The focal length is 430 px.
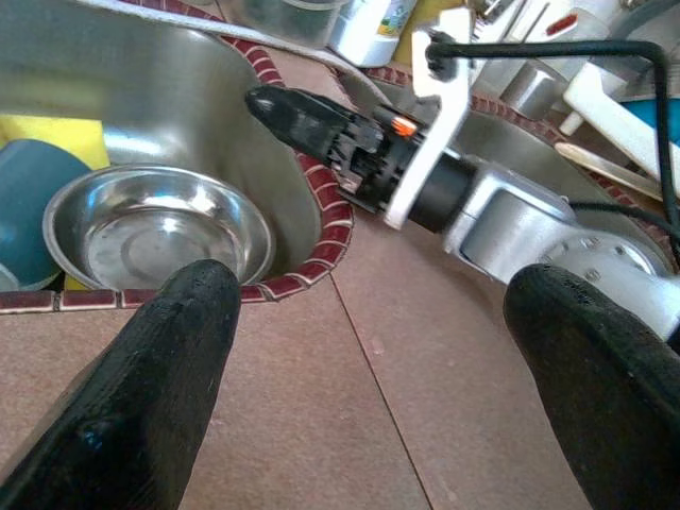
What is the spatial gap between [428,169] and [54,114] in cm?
34.6

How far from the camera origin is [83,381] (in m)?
0.06

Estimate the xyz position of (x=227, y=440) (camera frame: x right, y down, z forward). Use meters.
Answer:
(-0.036, 0.058, 0.133)

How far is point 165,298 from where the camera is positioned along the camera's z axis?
0.08 m

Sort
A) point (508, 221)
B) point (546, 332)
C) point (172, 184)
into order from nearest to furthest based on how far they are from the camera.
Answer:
point (546, 332) < point (508, 221) < point (172, 184)

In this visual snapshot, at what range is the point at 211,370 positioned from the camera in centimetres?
8.1

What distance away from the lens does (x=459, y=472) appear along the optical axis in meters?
0.16

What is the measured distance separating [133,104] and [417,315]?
1.129ft

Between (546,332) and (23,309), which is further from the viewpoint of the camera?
(23,309)

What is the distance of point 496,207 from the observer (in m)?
0.21

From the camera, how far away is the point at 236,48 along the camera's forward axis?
0.37m

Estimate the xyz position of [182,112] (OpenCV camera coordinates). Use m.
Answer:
(-0.155, -0.137, 0.407)

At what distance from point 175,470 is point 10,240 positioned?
0.870 feet

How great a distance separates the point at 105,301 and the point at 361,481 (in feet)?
0.35

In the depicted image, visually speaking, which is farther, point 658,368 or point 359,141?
point 359,141

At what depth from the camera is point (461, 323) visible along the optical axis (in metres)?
0.22

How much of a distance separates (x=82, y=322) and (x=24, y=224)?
17.6 cm

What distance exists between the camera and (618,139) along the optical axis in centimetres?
55.9

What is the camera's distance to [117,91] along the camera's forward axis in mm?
385

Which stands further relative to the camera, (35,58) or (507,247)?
(35,58)

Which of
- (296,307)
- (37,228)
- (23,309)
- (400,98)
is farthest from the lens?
(400,98)

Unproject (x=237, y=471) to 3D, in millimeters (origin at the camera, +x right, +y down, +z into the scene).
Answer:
(-32, 65, 128)

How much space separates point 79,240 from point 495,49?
0.853 ft
